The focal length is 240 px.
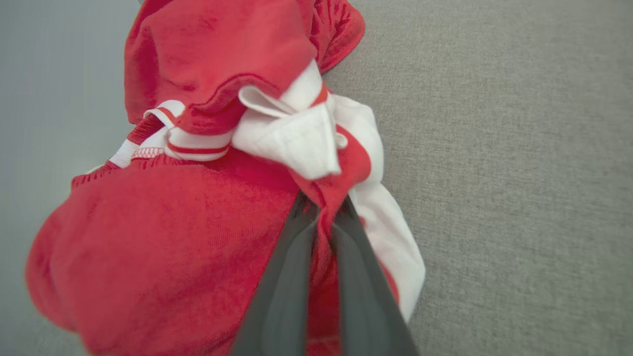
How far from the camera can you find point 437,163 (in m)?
0.13

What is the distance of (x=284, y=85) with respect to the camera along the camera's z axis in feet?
0.26

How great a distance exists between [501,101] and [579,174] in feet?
0.18

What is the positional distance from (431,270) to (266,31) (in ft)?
0.39

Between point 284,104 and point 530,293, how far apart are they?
0.395ft

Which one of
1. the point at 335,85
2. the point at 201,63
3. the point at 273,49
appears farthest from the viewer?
the point at 335,85

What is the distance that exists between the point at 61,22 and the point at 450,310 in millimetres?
687

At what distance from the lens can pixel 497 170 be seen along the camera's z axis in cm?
11.8

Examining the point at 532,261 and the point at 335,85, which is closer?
the point at 532,261

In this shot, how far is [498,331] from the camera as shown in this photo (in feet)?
0.29

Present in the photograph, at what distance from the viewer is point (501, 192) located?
11.3cm

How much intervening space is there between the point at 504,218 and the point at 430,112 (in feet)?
0.23

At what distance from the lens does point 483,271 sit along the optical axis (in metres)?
0.10

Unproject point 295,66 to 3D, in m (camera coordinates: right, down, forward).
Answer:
(-0.007, -0.036, 0.083)

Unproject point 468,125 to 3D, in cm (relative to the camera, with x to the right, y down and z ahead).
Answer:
(8.7, -2.6, 13.5)

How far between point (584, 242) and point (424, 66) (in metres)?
0.13

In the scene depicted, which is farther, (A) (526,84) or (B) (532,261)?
(A) (526,84)

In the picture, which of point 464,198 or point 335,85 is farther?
point 335,85

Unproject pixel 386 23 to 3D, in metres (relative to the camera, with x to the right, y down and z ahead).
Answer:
(0.062, -0.129, 0.209)

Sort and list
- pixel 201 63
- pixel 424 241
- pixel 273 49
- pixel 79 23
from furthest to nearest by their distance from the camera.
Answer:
pixel 79 23
pixel 201 63
pixel 424 241
pixel 273 49

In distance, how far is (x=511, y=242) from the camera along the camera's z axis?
0.334 ft

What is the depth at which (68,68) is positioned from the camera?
0.43 meters

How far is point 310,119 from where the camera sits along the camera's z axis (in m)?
0.07
